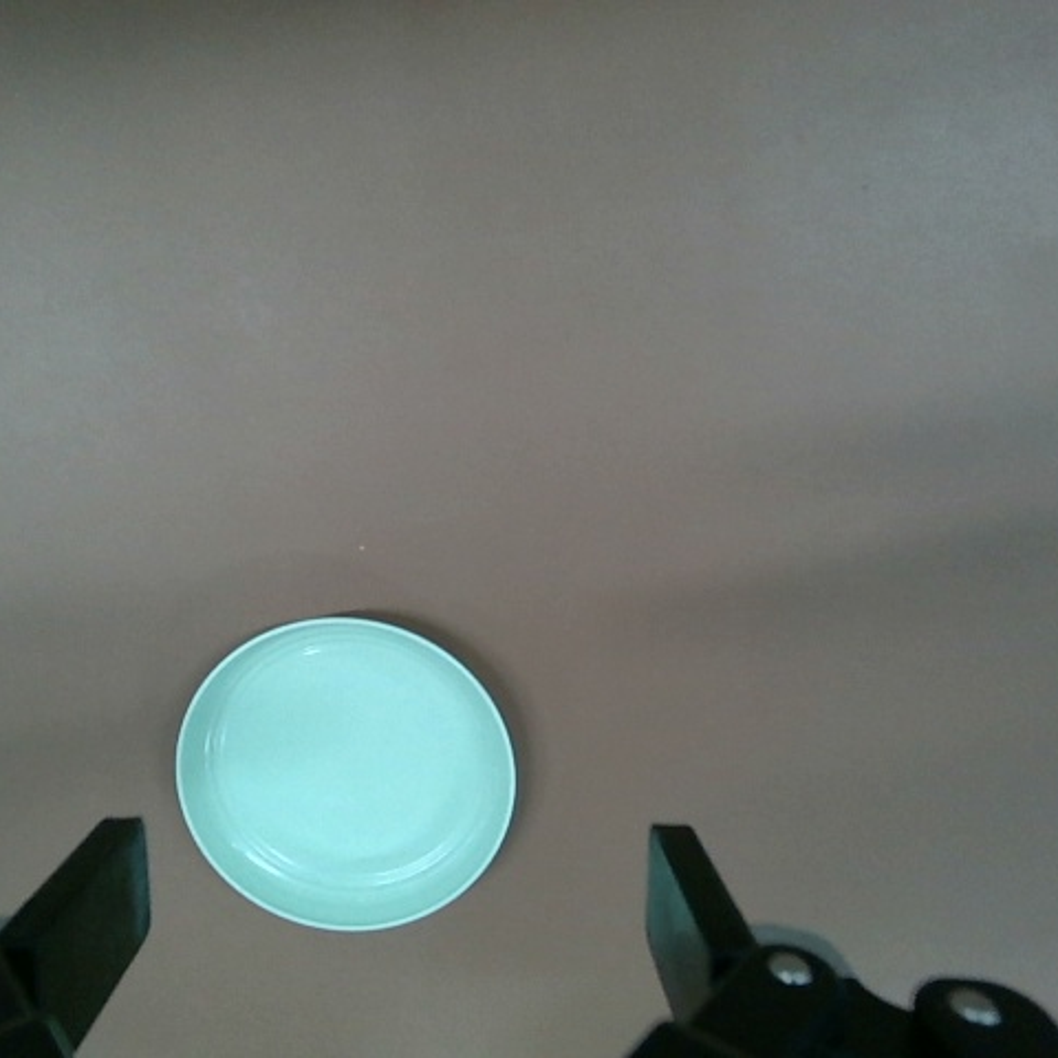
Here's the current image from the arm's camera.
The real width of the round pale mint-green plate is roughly 0.199 metres.
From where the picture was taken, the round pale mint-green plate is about 0.513 metres away.
